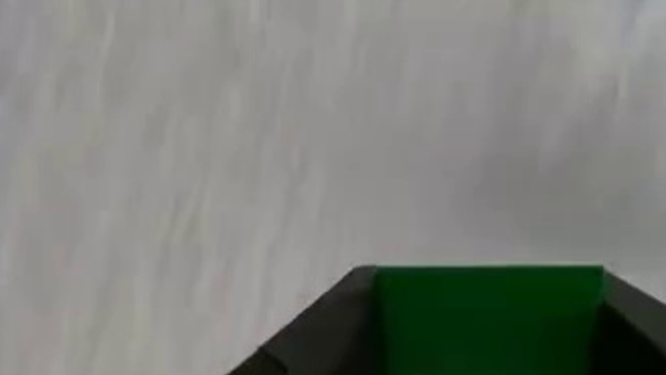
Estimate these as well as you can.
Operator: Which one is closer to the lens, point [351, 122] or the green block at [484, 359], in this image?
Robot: the green block at [484, 359]
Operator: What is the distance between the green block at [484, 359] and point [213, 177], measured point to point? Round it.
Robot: 12 cm
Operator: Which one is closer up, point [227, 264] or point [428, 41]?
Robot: point [428, 41]
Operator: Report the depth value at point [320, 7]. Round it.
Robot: 18 cm
